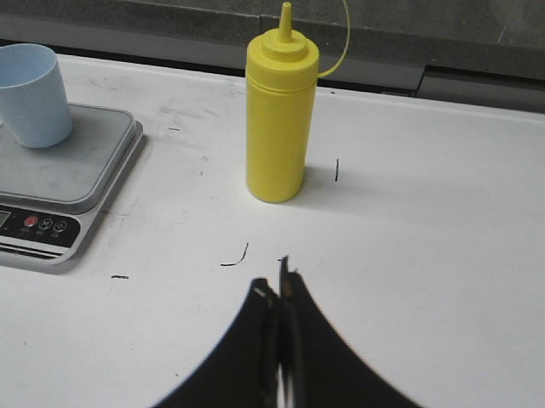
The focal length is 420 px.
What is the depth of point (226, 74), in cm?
62.2
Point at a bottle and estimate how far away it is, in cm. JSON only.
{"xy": [280, 115], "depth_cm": 36.4}
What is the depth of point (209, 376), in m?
0.069
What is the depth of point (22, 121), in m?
0.404
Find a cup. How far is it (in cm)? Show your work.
Location: (33, 93)
Edges: (36, 44), (36, 148)
Size in pixels = 148 - 44 = 104 px
Real size ≈ 10.2 cm
Depth = focal length · real size / size in pixels = 420 · 10.2 / 104 = 41.2 cm
